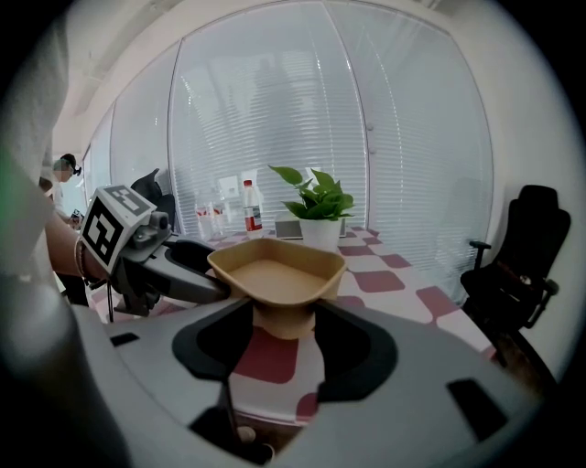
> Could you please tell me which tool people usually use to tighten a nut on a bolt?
A wrench
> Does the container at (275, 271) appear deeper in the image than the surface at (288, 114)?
No.
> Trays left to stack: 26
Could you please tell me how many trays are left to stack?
26 trays
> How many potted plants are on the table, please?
One
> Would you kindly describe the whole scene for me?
A gripper is at a table with a red and white checked covering, with a tan, open-topped container by its jaws. Behind it are a leafy green plant in a white pot and some bottles. Large glass panels with blinds stand in the background, and a black office chair is on the right.
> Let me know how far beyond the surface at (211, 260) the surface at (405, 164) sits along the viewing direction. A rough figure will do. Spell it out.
Thirty centimetres.
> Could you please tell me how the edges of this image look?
The corners are dark and the view is curved, as with a fisheye lens.
